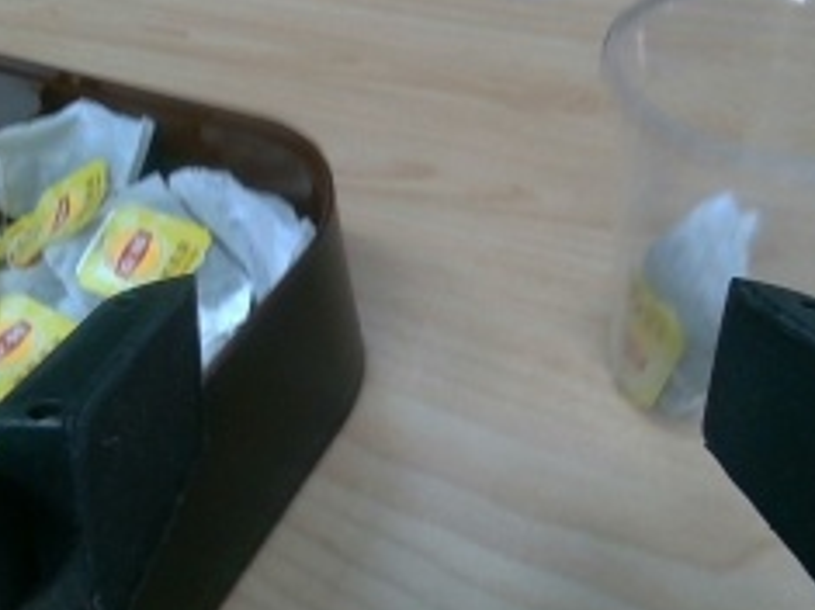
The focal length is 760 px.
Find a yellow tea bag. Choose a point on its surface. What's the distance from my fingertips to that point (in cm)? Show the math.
Where the fingertips would meet: at (440, 338), depth ≈ 11.2 cm
Yellow tea bag: at (150, 247), depth ≈ 20.4 cm
Ahead = object depth − fingertip depth = 20.4 − 11.2 = 9.2 cm
Right of the fingertips ≈ -7.1 cm
Down from the fingertips ≈ -1.9 cm
Distance = √(ahead² + right² + down²) = √(9.2² + (-7.1)² + (-1.9)²) = 11.8 cm
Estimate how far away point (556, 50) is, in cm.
32.6
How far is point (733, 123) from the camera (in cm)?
17.4
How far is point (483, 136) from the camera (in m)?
0.288
